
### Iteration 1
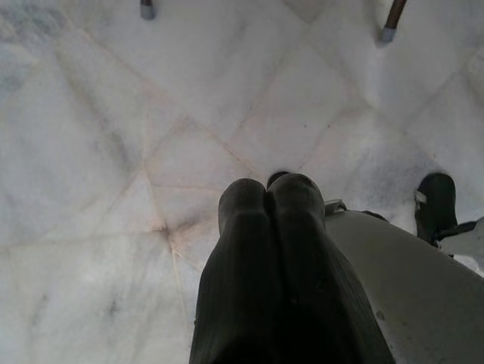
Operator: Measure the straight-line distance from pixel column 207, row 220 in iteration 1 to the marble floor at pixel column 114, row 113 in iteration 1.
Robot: 28.5 centimeters.
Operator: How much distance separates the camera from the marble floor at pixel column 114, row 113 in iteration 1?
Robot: 62.2 centimeters.

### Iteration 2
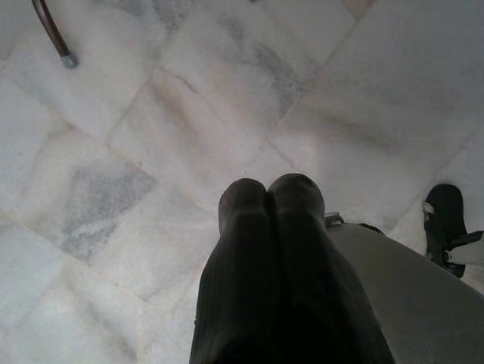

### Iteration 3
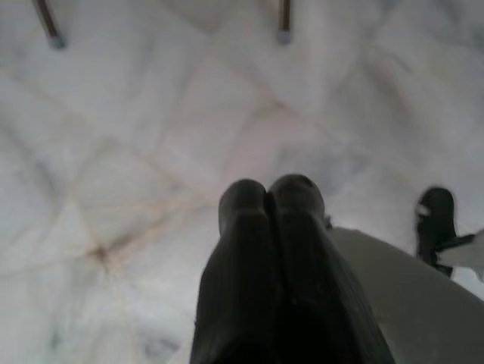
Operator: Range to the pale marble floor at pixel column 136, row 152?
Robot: 63.2 centimeters.
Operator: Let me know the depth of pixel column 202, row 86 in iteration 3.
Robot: 63.0 centimeters.
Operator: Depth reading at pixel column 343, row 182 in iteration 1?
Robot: 60.9 centimeters.
